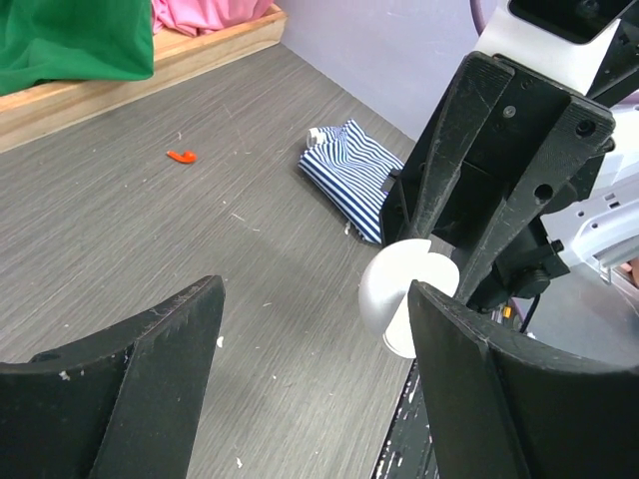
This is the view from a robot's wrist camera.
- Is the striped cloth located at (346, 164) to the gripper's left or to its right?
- right
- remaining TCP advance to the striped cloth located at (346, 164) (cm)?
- 37 centimeters
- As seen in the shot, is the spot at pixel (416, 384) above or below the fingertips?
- below
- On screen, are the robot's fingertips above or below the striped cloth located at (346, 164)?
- below
